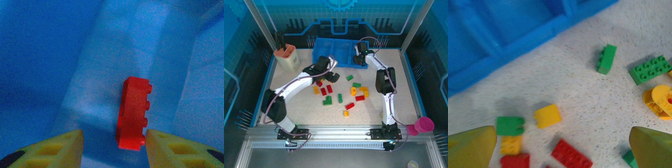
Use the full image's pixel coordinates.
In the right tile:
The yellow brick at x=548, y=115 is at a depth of 228 millimeters.
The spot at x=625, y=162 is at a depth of 227 millimeters.
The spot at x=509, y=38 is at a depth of 307 millimeters.
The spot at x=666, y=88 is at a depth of 223 millimeters.
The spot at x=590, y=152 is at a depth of 236 millimeters.
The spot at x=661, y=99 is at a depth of 219 millimeters.
